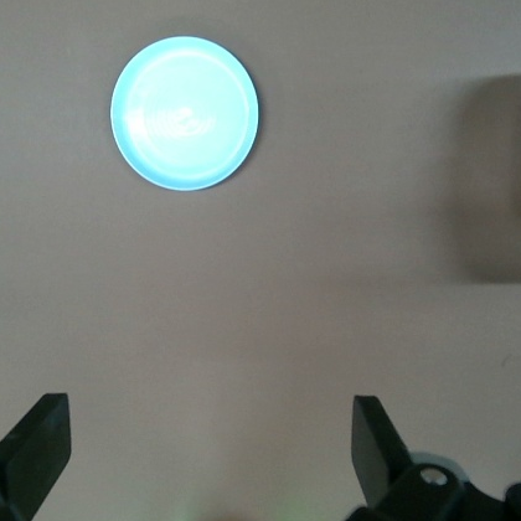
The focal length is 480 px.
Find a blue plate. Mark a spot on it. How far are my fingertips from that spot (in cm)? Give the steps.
Where the fingertips would meet: pixel (210, 423), depth ≈ 16.4 cm
Blue plate: pixel (185, 104), depth ≈ 60.0 cm
Forward = object depth - fingertip depth = 60.0 - 16.4 = 43.6 cm
Right of the fingertips ≈ -5.9 cm
Down from the fingertips ≈ -23.3 cm
Distance = √(forward² + right² + down²) = √(43.6² + (-5.9)² + (-23.3)²) = 49.8 cm
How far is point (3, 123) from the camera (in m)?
0.63
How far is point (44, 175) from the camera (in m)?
0.64
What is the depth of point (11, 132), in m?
0.63
